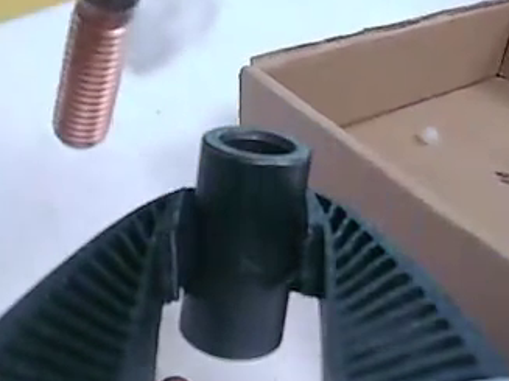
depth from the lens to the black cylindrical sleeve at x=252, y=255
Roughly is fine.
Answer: About 5 inches
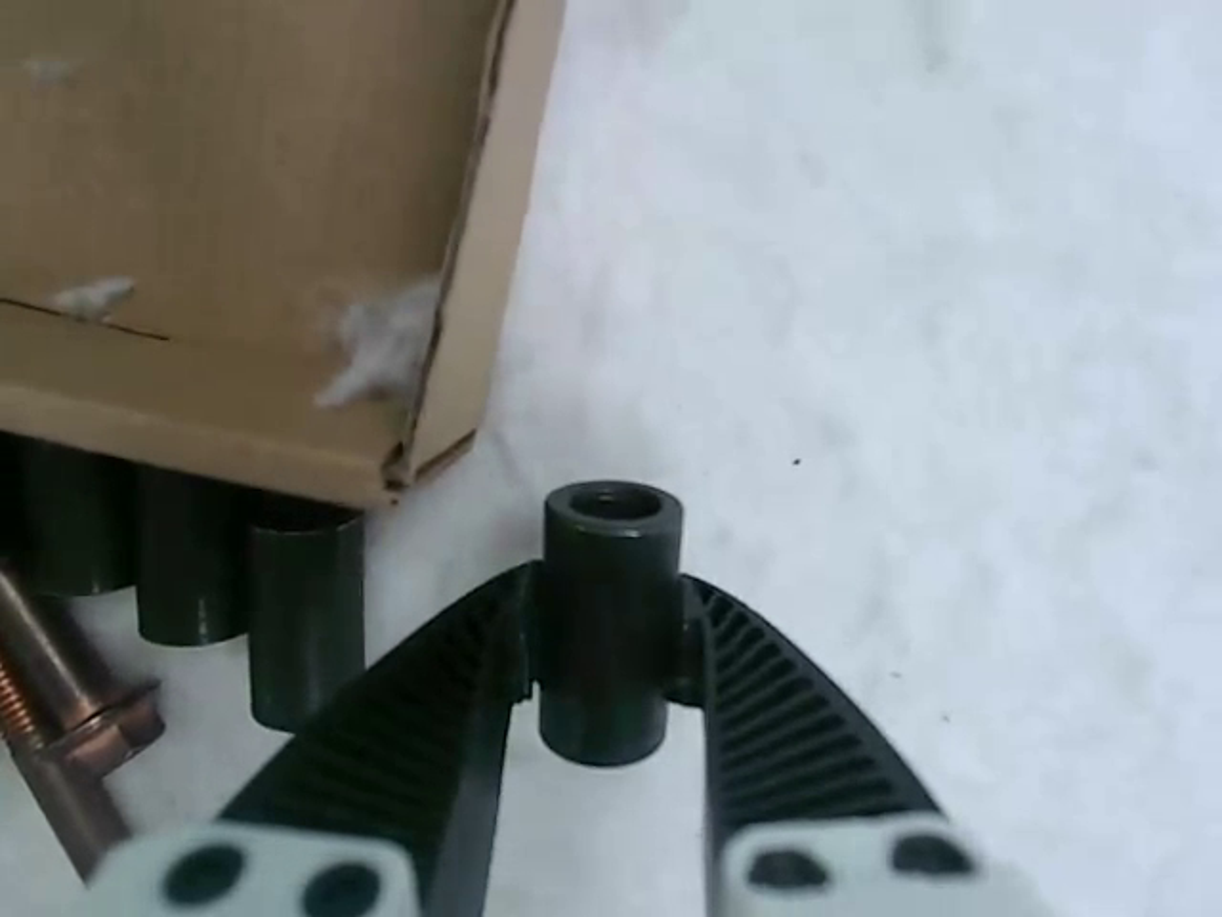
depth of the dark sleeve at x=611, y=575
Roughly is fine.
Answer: About 4 inches
